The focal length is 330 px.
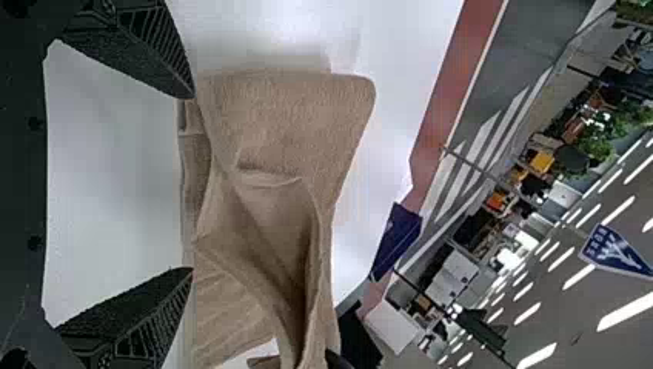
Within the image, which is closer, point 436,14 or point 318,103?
point 318,103

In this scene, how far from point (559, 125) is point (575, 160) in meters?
0.95

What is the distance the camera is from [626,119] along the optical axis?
25.582 feet

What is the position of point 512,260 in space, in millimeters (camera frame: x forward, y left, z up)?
(7780, -4351, -1827)

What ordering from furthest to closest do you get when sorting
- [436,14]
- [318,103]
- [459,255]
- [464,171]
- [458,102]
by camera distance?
[459,255] → [464,171] → [458,102] → [436,14] → [318,103]

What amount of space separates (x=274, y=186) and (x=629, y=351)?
488.6 centimetres

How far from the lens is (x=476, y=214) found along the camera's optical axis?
821.6cm

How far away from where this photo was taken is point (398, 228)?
7.689 ft

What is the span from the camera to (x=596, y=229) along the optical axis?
9.515 feet

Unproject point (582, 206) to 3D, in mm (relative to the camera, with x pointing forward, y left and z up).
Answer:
(7875, -6110, -568)

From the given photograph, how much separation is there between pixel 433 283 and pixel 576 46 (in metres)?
5.57

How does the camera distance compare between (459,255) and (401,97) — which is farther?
(459,255)

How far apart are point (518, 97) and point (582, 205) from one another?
16.322ft

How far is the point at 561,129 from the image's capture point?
7651 millimetres

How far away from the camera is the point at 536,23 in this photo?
336.9cm

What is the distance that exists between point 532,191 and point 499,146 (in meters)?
3.04

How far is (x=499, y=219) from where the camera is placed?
317.62 inches

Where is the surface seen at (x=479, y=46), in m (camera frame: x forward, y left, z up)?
(2.807, -1.296, 1.157)

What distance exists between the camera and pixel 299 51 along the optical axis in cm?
28.7

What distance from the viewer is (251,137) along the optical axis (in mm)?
282

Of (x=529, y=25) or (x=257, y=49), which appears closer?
(x=257, y=49)

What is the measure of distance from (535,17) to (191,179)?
4.02 m

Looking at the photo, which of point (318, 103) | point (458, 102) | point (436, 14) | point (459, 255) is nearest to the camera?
point (318, 103)
